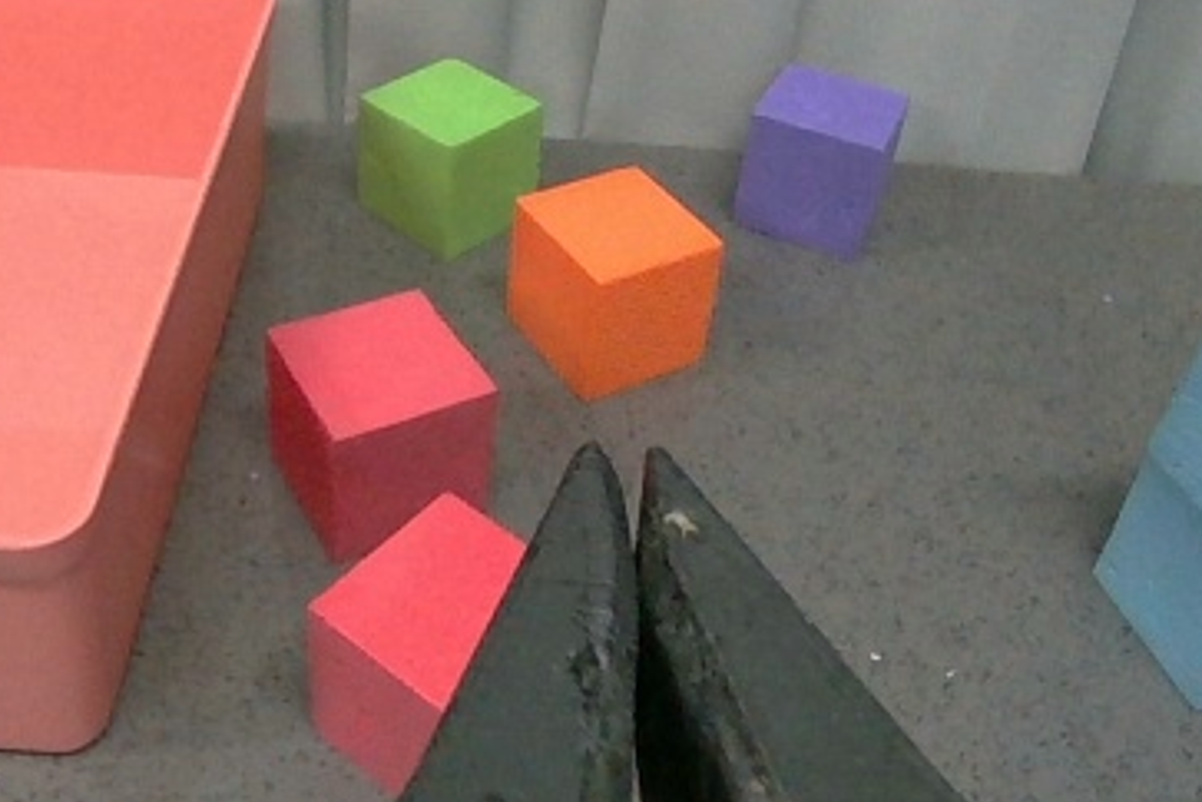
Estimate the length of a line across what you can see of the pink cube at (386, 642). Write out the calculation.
Actual span ≈ 7.7 cm
Edges: (333, 743), (460, 503)
Span in the image = √((460 − 333)² + (743 − 503)²) = 272 px
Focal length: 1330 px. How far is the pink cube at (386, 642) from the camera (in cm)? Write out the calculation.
Distance from the camera = focal length × actual span / span in the image = 1330 × 7.7 / 272 = 37.7 cm
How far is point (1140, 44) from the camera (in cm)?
67.2
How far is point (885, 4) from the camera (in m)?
0.65
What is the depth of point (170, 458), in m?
0.44
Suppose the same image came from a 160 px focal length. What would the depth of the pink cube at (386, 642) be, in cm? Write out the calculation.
Distance from the camera = focal length × actual span / span in the image = 160 × 7.7 / 272 = 4.5 cm
